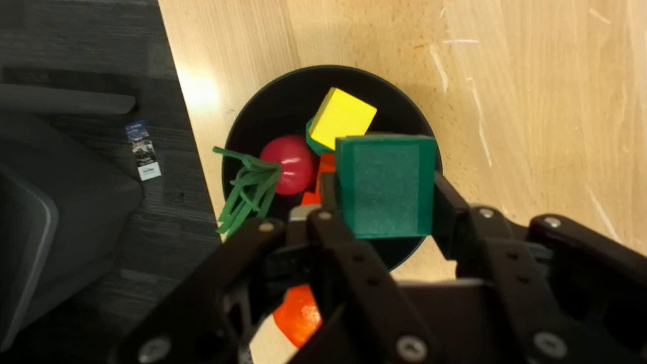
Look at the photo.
Query: What does the green block at (385, 163) measure across?
Result: 3.9cm
Query: Depth to the black bowl, please.
Result: 31.9cm
Query: Say which is nearer to the lens: the yellow block at (344, 115) or the green block at (385, 163).
Result: the green block
Query: What distance is there between the black bowl at (275, 115) and the yellow block at (344, 115)?
Result: 7.9cm
